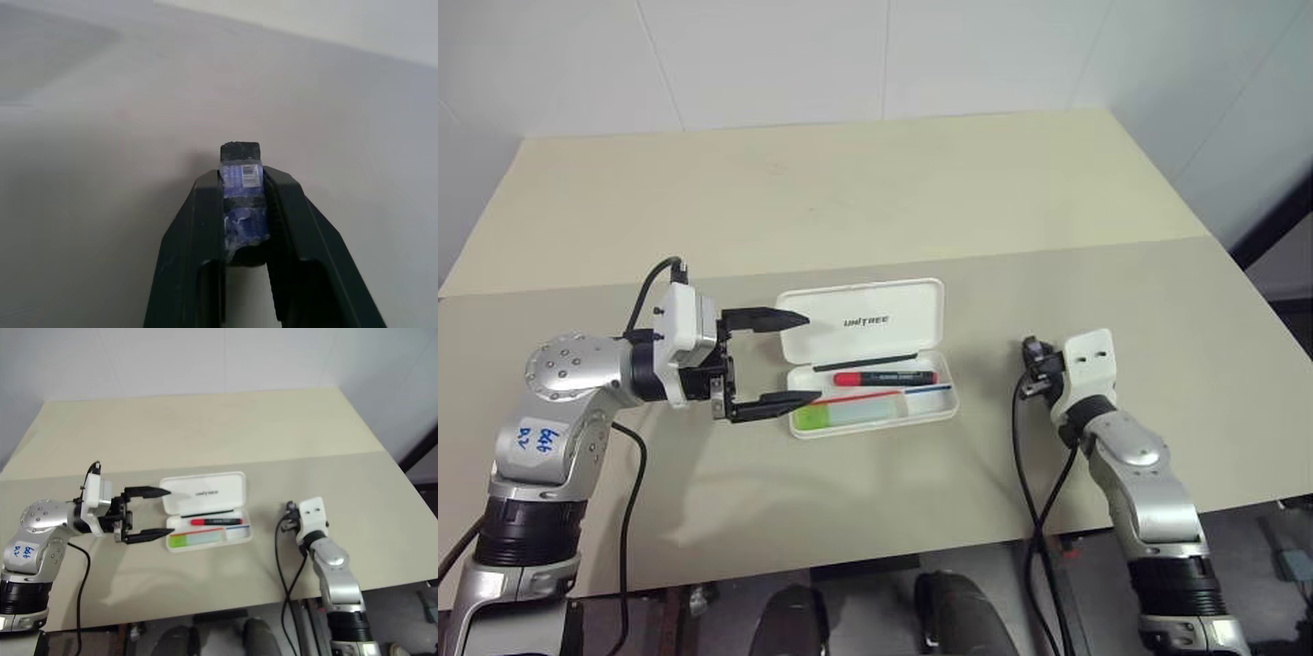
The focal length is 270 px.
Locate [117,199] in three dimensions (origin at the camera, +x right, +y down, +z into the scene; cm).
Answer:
(-3.7, 1.4, 10.1)

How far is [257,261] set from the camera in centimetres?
7.5

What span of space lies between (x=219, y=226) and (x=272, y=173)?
1.23 inches

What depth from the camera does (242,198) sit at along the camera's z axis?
8.2 cm

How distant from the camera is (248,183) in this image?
85mm

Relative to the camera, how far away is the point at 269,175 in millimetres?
84

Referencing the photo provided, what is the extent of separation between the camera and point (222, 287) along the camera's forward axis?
62 millimetres

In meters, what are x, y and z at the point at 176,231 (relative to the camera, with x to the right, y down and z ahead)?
(-0.009, 0.016, 0.064)

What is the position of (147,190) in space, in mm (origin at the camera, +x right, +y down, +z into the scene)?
(-27, 11, 108)

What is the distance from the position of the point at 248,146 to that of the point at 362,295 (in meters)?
0.06

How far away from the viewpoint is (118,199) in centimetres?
10.1

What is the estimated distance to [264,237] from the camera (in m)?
0.07

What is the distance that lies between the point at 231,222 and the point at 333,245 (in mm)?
27

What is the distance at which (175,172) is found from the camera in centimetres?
11.8

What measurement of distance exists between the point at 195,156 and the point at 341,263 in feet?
0.27

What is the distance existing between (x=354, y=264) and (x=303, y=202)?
0.02 m

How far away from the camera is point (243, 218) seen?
0.252 feet

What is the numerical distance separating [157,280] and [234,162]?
0.05m
